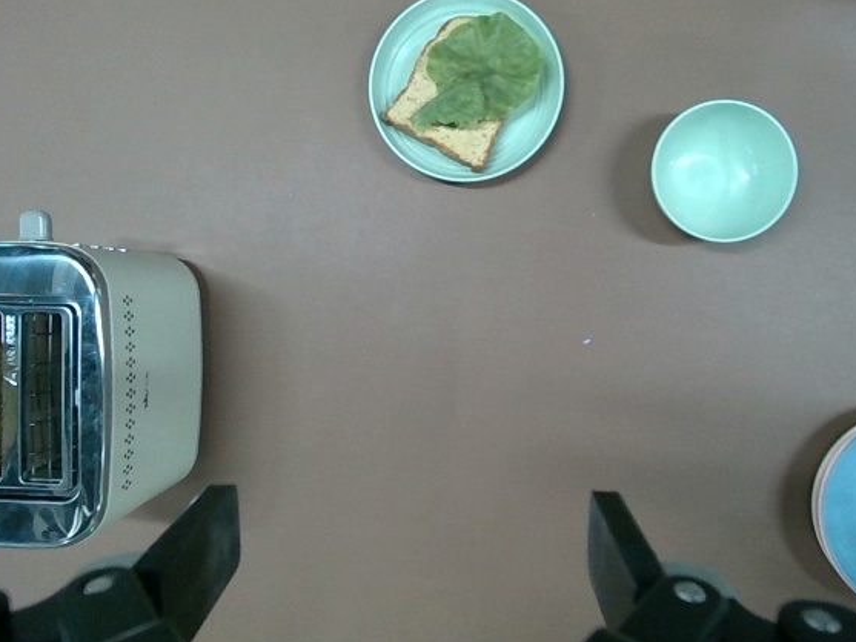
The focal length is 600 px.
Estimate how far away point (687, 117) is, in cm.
58.0
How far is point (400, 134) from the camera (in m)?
0.622
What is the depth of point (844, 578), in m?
0.572
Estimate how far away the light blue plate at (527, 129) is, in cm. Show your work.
Real span: about 20.0 cm
Edges: (369, 85), (563, 85)
Span in pixels = 563 - 369 = 194 px
Depth = focal length * real span / span in pixels = 600 * 20.0 / 194 = 61.9 cm
